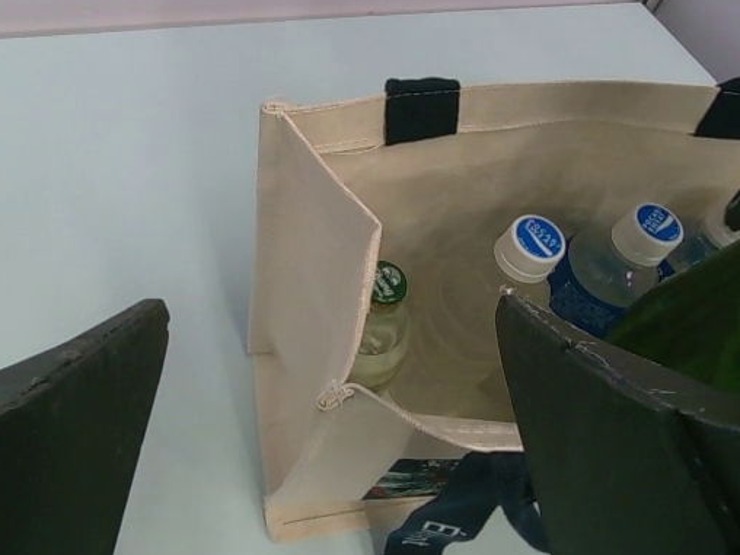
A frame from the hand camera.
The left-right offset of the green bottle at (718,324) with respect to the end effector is 15.1 cm right.
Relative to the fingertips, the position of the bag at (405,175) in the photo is higher.
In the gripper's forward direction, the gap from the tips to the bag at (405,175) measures 13.3 cm.
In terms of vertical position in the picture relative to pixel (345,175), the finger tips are further down.
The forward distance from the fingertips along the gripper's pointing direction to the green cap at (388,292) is 8.9 cm.
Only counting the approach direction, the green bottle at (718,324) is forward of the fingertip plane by 3.3 cm.
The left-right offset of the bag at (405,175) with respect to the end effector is 3.8 cm right.
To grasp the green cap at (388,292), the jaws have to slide right.
